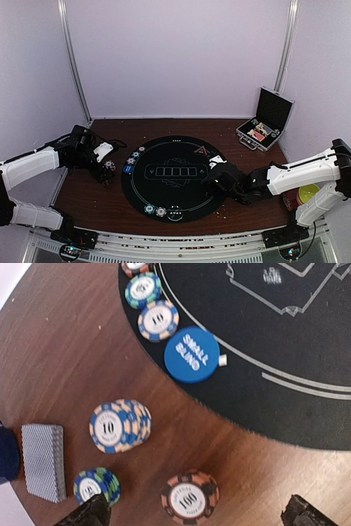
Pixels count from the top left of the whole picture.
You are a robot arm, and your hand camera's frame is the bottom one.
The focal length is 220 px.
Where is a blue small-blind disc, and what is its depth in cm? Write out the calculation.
Position in the image: (193, 355)
Edges: (172, 375), (211, 336)
Apparent size = sqrt((211 - 172)^2 + (375 - 336)^2) = 55 px
Physical size: about 4.8 cm
Depth = focal length * physical size / apparent size = 220 * 4.8 / 55 = 19.2 cm
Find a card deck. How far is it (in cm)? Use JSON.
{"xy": [44, 461], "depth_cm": 19.9}
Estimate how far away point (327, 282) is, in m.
0.166
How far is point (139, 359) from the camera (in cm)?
20.2
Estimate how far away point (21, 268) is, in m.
0.297
